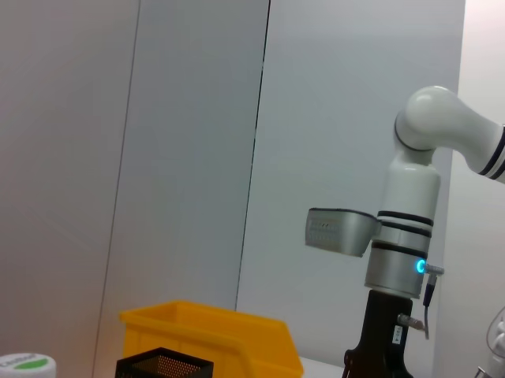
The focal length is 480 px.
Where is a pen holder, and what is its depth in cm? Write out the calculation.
Location: (162, 365)
Endpoints: (117, 362), (212, 362)
Apparent size = 212 - 117 = 95 px
Actual size: about 9.7 cm
Depth = focal length * actual size / apparent size = 480 * 9.7 / 95 = 49.0 cm
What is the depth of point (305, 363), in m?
0.90
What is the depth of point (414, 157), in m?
0.55
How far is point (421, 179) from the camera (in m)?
0.54
